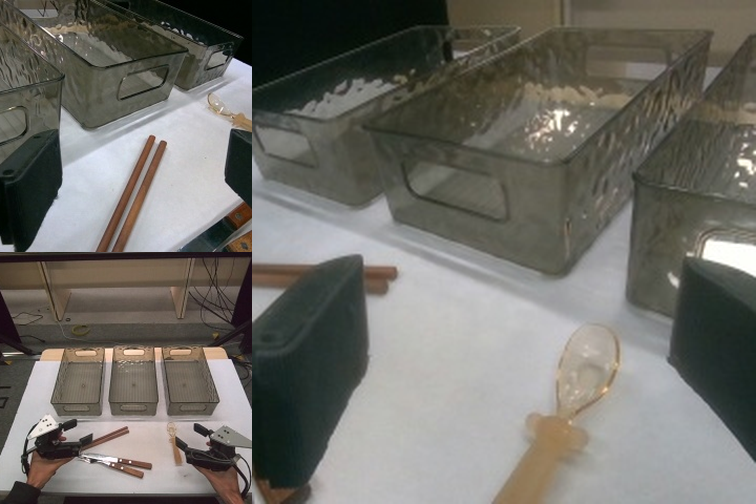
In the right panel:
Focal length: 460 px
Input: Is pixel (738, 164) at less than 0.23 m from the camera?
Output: nope
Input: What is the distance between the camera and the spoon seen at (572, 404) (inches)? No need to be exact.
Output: That's 8 in.
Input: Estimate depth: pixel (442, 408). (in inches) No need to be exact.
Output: It's roughly 8 in from the lens.
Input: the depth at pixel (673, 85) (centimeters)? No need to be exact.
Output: Maybe 34 cm.
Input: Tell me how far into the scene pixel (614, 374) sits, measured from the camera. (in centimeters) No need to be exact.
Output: That's 22 cm.
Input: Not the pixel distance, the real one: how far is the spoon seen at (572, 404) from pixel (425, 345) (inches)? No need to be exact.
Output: Best guess: 3 in.
